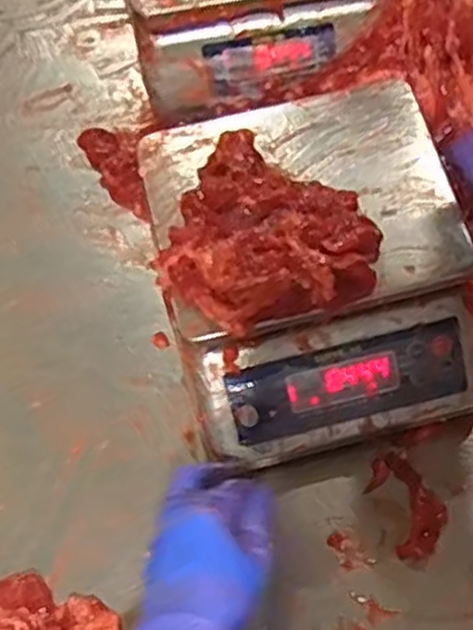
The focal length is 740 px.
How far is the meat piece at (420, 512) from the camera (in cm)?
58.4
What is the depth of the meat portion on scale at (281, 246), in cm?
51.6
